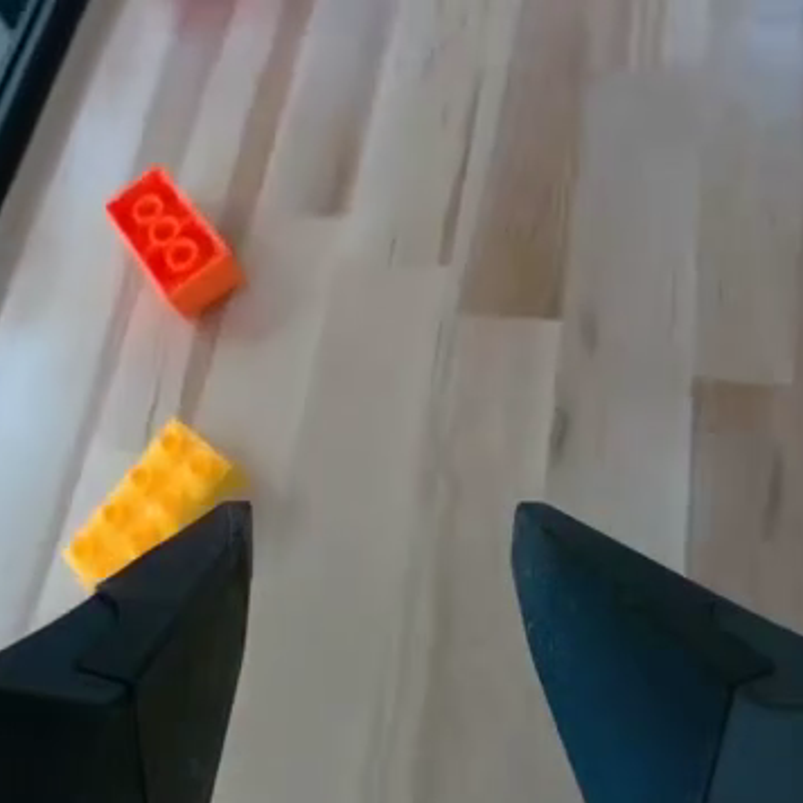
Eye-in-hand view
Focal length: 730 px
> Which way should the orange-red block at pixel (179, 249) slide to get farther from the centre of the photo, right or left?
left
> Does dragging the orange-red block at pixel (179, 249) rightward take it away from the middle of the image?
no
